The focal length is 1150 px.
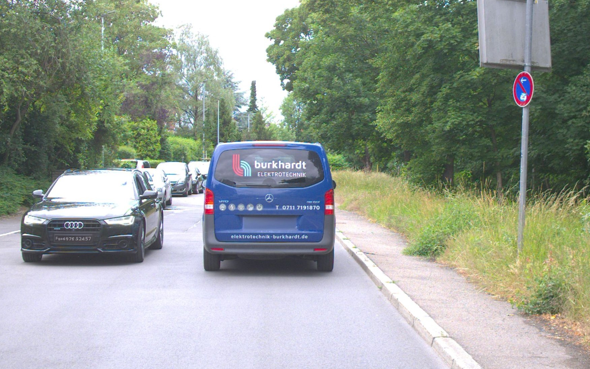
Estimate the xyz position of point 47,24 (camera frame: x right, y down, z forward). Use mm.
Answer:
(-6628, -4259, 30857)

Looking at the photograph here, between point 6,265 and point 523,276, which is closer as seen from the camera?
point 523,276

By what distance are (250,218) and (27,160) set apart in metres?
21.4

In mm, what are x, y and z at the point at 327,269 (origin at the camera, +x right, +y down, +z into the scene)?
(425, 1114, 15232)

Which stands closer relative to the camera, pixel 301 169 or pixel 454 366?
pixel 454 366

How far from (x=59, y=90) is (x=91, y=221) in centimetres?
2076

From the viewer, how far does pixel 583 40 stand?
37649 mm

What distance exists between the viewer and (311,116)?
5573 cm

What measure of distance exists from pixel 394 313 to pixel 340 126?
42.4 m

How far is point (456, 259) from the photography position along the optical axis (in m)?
16.6

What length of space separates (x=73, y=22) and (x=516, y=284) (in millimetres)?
23681

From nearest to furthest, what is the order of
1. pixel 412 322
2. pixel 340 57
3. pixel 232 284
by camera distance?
pixel 412 322 → pixel 232 284 → pixel 340 57

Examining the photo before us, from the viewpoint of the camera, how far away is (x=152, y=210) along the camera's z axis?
60.8 ft

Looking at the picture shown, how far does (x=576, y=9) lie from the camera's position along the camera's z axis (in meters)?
36.6

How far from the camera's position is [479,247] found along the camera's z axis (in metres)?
16.3

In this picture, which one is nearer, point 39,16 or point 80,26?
point 39,16

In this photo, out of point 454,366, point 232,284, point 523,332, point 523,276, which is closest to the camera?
point 454,366

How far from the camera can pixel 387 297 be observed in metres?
13.5

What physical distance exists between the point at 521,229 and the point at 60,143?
24.8m

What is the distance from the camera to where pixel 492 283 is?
14.3 m

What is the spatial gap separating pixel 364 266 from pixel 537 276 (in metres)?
6.48

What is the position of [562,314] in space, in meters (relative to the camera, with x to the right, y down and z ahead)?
(2.54, 1.22, 10.93)

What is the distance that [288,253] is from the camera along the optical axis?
15.2 m
